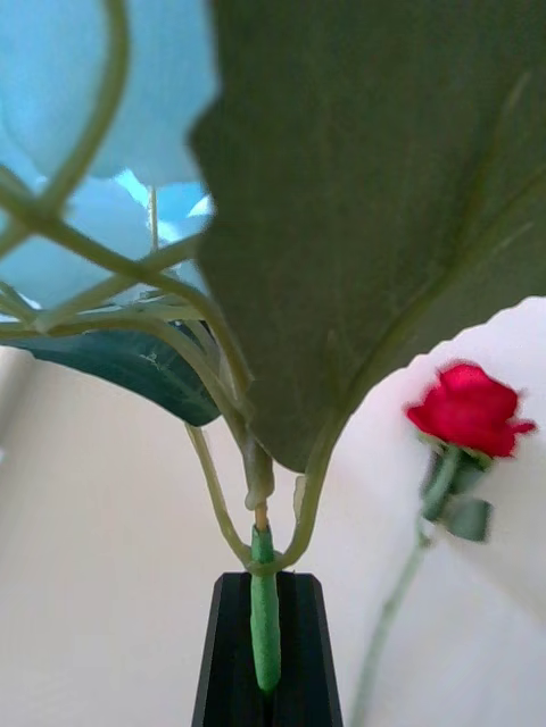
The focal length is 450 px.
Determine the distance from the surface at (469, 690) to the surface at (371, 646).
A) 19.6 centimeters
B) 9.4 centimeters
B) 9.4 centimeters
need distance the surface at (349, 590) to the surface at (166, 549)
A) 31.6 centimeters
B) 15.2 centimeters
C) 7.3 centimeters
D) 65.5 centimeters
B) 15.2 centimeters
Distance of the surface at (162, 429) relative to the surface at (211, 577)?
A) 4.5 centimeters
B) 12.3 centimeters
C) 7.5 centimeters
B) 12.3 centimeters
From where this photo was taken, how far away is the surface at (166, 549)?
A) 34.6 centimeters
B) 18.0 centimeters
A) 34.6 centimeters
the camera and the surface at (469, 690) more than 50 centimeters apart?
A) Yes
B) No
B) No
